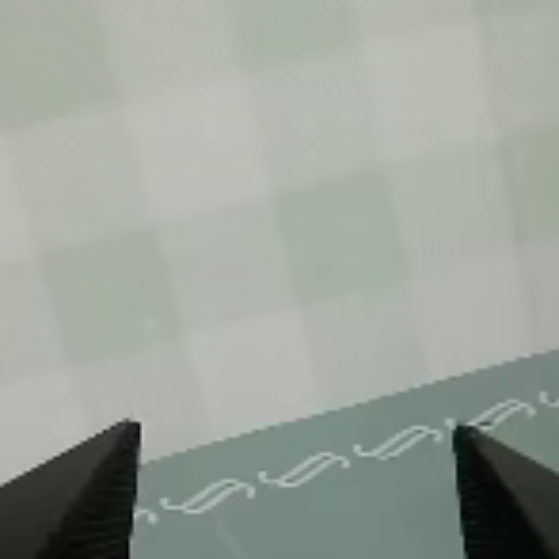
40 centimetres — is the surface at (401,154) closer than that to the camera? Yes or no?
yes

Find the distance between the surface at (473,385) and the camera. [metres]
0.324 metres

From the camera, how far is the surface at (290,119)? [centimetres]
30.1 centimetres

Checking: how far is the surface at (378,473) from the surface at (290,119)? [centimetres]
12.8 centimetres

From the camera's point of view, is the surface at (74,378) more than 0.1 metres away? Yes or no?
yes

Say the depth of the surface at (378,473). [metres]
0.325 metres

